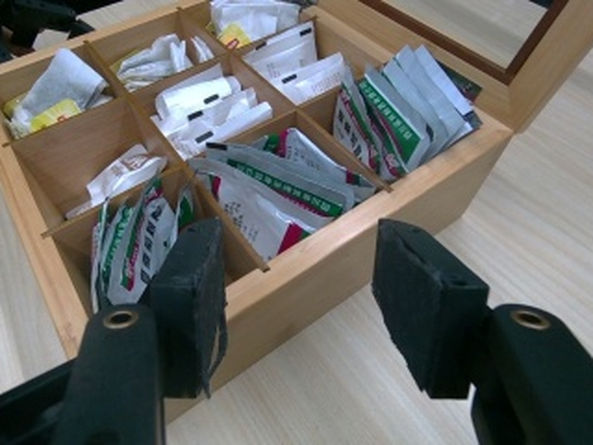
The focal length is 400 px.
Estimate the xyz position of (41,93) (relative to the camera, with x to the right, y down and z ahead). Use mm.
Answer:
(-159, -81, 238)

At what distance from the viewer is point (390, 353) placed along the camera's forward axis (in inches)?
8.73

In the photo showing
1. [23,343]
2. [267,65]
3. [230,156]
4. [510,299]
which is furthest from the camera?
[267,65]

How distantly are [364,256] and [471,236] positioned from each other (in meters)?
0.103

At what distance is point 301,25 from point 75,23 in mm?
207

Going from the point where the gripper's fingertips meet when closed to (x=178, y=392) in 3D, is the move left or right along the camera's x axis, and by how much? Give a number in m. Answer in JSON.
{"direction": "left", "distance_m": 0.022}

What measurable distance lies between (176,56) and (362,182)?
15.4 cm

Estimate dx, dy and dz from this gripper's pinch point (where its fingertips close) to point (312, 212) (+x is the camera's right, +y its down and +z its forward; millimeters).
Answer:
(7, -11, 65)

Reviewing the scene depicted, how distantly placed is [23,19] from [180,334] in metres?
0.355

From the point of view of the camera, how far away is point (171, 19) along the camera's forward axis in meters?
0.282

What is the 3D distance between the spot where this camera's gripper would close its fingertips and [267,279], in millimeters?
52

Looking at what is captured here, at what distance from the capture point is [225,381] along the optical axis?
0.662ft

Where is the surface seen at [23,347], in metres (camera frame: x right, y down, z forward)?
(-0.153, 0.070, 0.213)

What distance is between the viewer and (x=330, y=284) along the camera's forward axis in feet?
0.659

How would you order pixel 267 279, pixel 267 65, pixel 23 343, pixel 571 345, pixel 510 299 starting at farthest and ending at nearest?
pixel 267 65 > pixel 510 299 > pixel 23 343 > pixel 267 279 > pixel 571 345

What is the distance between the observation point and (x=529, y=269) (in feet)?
0.839

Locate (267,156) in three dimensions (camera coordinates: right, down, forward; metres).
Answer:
(-0.014, -0.032, 0.193)

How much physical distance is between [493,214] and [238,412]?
0.206 m

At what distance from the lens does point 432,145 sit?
190 millimetres

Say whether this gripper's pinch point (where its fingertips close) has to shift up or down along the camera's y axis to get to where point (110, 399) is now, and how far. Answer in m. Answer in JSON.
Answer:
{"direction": "down", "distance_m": 0.016}

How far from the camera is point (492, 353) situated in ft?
0.229

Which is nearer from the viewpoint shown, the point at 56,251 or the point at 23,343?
the point at 56,251

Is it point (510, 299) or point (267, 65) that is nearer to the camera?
point (510, 299)

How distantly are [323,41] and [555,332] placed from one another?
10.14 inches

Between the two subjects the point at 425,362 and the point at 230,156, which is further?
the point at 230,156

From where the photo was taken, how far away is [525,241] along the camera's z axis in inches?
10.53

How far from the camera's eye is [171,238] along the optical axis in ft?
0.653
